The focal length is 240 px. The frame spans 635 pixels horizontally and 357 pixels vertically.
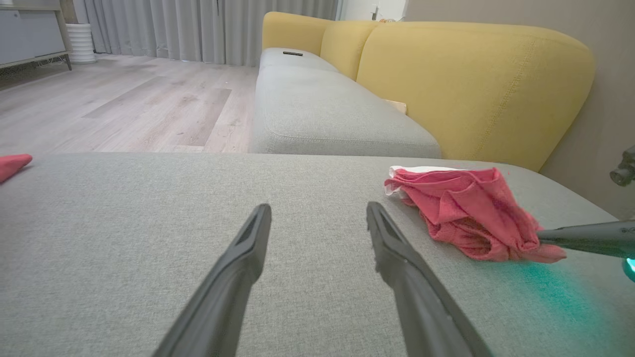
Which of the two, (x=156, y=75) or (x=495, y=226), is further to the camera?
(x=156, y=75)

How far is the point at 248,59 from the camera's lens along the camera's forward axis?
3361 millimetres

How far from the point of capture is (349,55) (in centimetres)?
169.8

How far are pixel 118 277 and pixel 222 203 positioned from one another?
12.2cm

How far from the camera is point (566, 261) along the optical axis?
290mm

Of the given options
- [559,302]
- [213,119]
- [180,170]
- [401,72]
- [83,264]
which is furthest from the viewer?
[213,119]

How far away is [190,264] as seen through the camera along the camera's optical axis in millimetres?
216

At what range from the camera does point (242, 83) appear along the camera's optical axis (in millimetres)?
2493

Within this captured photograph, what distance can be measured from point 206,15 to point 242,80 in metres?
1.239

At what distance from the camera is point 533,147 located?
2.286 ft

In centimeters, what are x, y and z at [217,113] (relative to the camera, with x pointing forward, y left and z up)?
(166.3, 69.0, 52.6)

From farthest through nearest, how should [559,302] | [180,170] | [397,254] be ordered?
[180,170] > [559,302] > [397,254]

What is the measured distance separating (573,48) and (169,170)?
3.089 feet

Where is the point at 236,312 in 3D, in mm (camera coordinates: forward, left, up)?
(70, 24, -36)

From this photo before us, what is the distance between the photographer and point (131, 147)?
3.683ft

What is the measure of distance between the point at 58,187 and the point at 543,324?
555mm

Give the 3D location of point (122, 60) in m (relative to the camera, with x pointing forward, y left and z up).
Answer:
(2.753, 2.308, 1.529)

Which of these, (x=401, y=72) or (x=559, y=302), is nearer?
(x=559, y=302)

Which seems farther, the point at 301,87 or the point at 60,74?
the point at 60,74

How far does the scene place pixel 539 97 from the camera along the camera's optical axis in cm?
60.2

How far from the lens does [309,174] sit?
0.377 m

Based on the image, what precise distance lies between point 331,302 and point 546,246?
9.28 inches

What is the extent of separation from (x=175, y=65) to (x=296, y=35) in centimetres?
151.3
